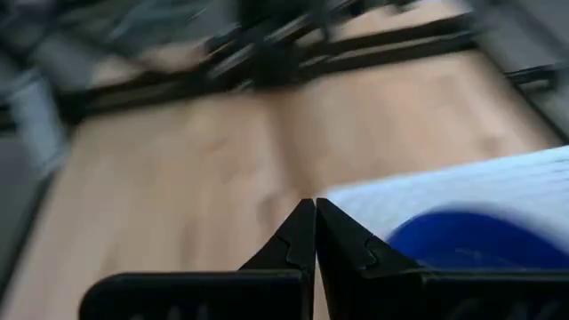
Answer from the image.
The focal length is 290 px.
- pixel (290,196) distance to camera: 0.401 m
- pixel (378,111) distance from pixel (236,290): 0.477 m
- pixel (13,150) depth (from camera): 0.496 m
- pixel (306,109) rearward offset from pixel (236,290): 0.460 m
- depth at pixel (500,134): 0.420 m
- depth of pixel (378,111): 0.476 m
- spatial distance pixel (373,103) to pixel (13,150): 0.624 m
